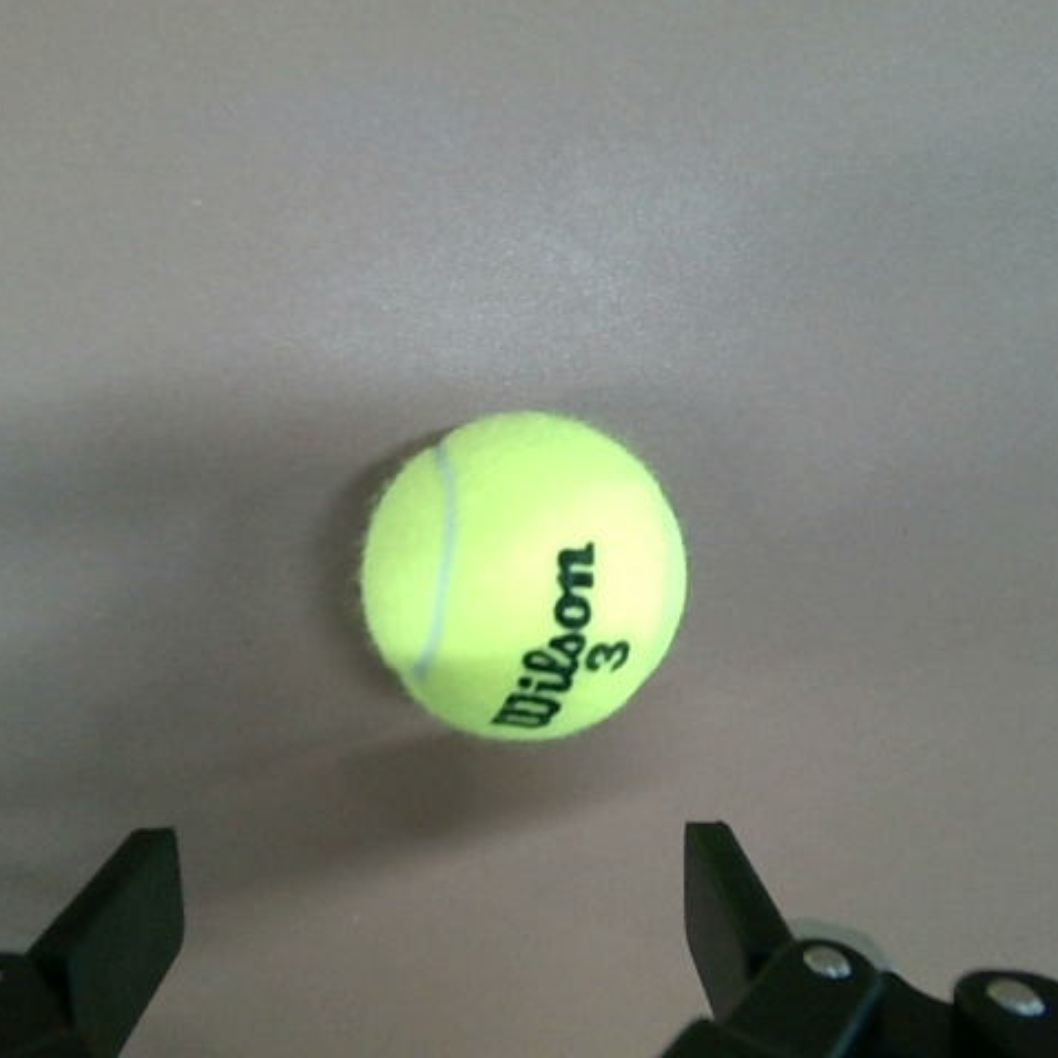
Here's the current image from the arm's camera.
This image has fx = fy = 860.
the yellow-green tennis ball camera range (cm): 15
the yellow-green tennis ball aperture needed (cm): 6
